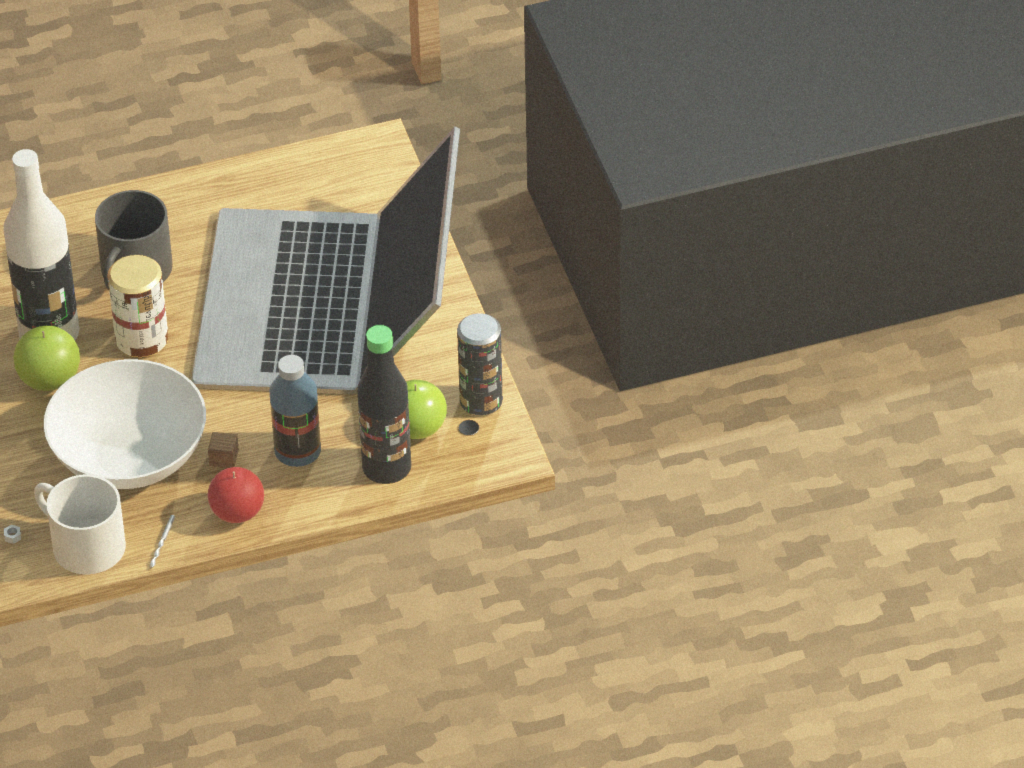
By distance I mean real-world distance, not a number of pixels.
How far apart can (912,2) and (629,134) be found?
513 millimetres

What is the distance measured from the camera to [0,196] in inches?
265.02

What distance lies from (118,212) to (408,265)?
398 millimetres

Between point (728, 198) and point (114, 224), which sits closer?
point (114, 224)

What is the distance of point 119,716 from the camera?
6017mm

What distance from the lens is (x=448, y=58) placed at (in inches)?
272.90

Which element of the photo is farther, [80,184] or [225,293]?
[80,184]

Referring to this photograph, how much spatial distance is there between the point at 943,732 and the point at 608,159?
0.964 m

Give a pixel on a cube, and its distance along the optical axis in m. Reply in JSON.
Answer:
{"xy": [223, 449], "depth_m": 5.165}

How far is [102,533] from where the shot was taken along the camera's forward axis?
5030 mm

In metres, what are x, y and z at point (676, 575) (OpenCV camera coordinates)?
(0.238, 0.277, 6.177)

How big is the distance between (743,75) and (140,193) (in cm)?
125.6

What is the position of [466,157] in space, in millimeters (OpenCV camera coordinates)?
(-72, -359, 6774)

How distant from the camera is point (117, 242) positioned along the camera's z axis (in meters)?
5.329

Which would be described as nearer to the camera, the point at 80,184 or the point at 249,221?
the point at 249,221

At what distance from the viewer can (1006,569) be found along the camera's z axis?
6175 mm

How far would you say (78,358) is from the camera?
17.244 ft

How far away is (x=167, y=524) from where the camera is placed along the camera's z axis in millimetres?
5117
